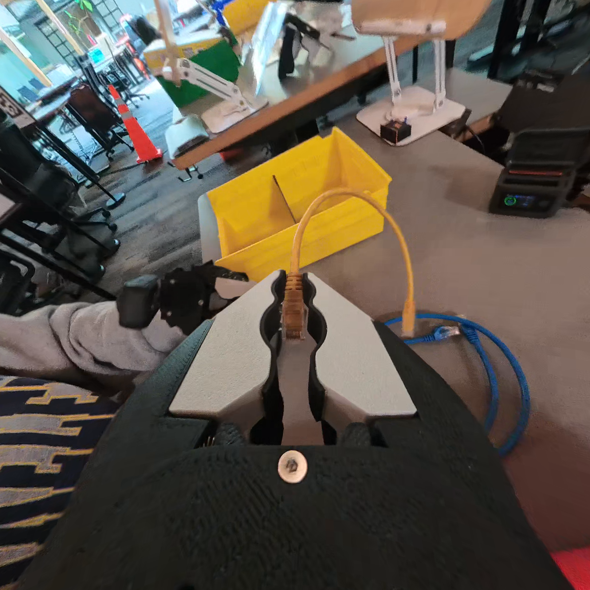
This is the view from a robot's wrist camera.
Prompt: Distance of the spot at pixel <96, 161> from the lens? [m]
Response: I'd say 3.926 metres.

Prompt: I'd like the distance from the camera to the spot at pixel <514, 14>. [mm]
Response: I'd estimate 1469 millimetres.

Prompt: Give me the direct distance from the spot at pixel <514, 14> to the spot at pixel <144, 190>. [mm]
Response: About 3221 millimetres.

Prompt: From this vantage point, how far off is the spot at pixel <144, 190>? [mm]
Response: Close to 2686 millimetres.

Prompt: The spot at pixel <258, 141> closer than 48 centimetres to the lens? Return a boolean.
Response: False

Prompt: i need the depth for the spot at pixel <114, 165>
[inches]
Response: Approximately 139.3 inches.

